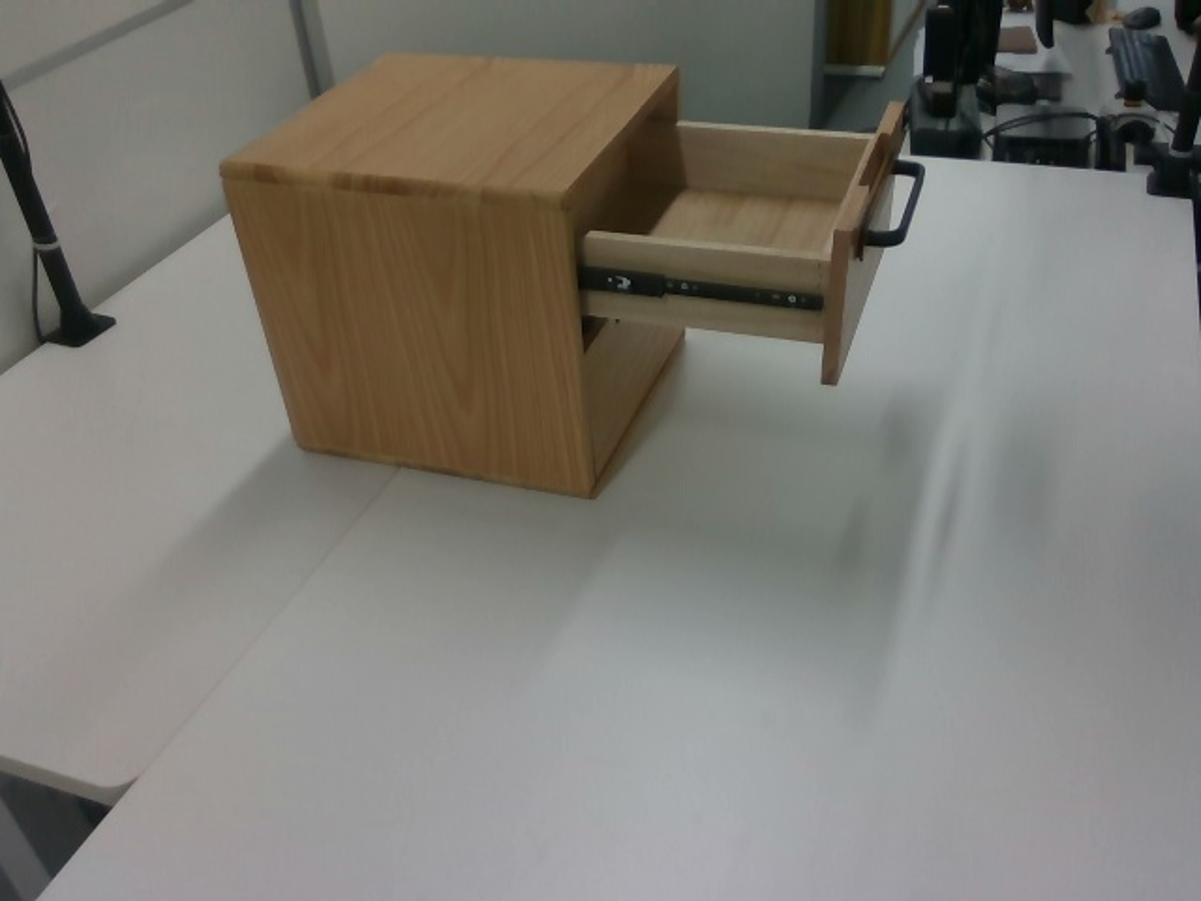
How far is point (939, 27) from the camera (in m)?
0.990
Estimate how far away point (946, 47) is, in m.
0.996
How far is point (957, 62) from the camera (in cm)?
102.1
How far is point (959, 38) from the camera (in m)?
1.034
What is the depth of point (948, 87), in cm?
103.1
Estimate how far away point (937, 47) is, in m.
1.000
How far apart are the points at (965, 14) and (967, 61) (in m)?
0.092
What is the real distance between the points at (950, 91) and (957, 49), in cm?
3.6
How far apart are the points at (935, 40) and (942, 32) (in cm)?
0.9
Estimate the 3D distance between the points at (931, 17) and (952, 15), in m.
0.017
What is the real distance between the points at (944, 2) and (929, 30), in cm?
3.6
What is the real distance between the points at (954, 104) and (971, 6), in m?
0.083
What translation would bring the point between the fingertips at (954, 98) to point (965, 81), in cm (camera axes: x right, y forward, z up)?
1.9, 2.7, 2.5
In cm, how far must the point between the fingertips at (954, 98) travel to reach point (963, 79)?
4.1
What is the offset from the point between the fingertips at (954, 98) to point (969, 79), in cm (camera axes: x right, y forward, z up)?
2.2, 2.4, 2.6
